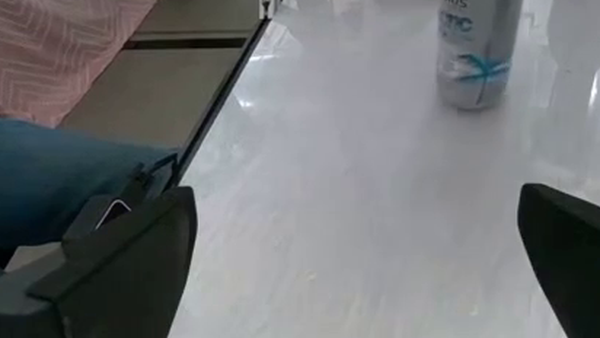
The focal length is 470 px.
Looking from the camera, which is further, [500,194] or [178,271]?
[500,194]

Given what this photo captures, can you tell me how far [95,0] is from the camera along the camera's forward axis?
82.91 inches

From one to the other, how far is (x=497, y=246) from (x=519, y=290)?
31 millimetres

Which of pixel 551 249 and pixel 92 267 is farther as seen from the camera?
pixel 551 249

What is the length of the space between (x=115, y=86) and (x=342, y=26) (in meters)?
1.70

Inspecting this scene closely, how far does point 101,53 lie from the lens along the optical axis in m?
2.16

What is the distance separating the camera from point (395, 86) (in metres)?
0.43

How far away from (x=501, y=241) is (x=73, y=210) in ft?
1.94

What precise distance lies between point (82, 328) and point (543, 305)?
279 mm

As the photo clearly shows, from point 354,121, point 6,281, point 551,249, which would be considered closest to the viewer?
point 6,281

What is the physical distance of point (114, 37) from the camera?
2.20m

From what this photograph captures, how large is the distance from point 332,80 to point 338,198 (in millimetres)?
141

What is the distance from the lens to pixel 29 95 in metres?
1.89

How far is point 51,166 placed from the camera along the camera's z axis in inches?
26.32

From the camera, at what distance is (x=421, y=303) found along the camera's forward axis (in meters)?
0.30

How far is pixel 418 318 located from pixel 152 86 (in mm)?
1793

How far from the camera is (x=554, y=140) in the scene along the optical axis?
13.63 inches

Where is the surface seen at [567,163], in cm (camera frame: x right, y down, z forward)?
(19.0, -0.4, 33.1)

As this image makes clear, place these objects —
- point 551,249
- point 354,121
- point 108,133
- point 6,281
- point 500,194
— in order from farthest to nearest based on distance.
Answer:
1. point 108,133
2. point 354,121
3. point 500,194
4. point 551,249
5. point 6,281

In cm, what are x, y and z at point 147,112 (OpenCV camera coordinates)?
(-57.1, -21.2, 178.9)

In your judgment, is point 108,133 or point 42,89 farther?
point 42,89

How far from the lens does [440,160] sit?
363mm

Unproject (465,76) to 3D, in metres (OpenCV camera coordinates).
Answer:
(0.125, -0.070, 0.353)
